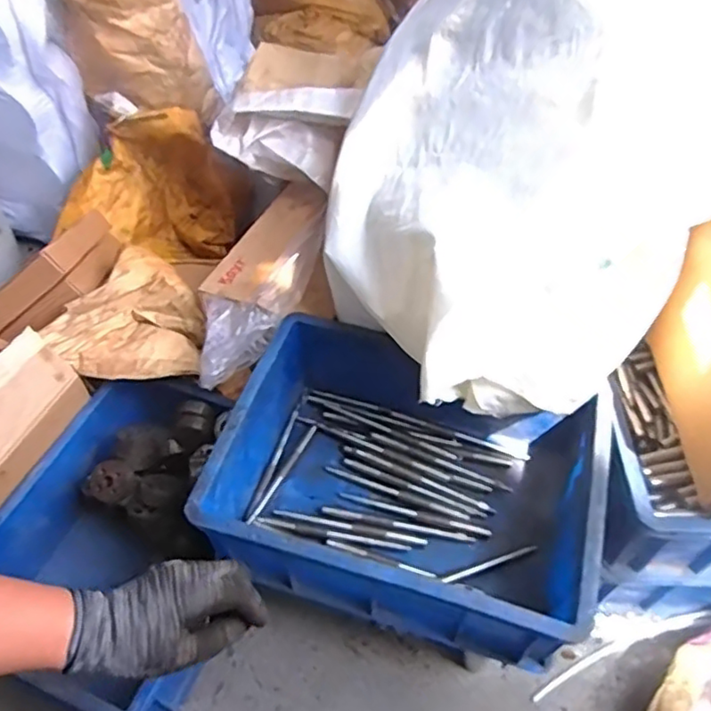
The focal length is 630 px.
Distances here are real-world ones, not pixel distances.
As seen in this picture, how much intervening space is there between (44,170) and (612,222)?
1.016 meters

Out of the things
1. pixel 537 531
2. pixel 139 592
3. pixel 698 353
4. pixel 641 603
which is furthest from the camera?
pixel 641 603

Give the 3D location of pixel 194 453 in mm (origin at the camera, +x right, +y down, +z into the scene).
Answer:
(-205, 125, 797)

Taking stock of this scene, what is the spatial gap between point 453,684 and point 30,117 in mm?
1072

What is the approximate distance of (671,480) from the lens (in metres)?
0.648

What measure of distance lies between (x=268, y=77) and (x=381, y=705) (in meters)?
0.879

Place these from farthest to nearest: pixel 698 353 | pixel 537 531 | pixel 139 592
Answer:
1. pixel 537 531
2. pixel 698 353
3. pixel 139 592

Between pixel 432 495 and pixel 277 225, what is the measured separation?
455mm

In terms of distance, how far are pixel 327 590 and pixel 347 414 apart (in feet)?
0.773

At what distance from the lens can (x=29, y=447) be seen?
79.4cm

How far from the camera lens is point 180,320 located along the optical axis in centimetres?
90.4

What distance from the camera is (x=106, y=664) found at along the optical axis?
0.487 metres

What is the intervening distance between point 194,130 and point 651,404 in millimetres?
792

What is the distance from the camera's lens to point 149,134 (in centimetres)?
102.1

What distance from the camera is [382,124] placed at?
0.726 meters

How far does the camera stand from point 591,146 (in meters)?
0.578

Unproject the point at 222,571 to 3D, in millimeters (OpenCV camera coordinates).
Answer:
(-114, 185, 536)

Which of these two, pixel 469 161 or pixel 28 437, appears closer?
pixel 469 161

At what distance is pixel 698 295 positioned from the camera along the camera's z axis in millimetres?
631

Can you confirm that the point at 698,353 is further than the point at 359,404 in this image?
No

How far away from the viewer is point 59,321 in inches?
34.01

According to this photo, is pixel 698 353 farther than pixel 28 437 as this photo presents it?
No

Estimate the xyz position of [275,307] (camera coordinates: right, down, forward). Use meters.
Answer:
(-0.104, -0.062, 0.813)
